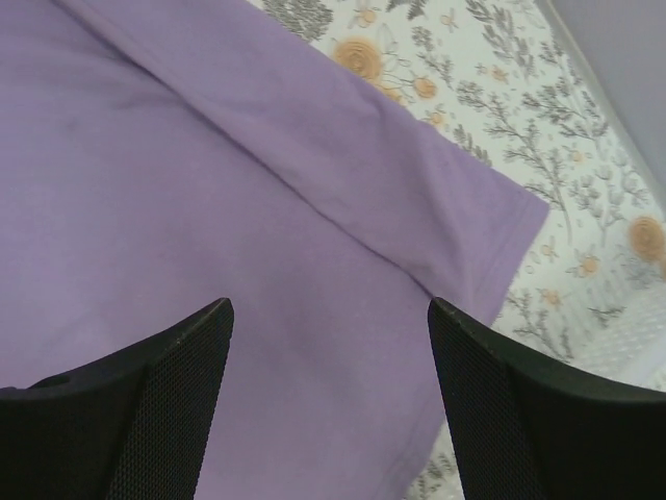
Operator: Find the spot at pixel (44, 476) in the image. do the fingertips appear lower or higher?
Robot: higher
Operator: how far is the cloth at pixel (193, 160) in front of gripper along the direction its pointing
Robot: roughly 14.9 cm
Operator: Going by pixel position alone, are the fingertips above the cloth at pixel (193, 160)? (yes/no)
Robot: no
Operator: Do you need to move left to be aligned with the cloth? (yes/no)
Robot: yes
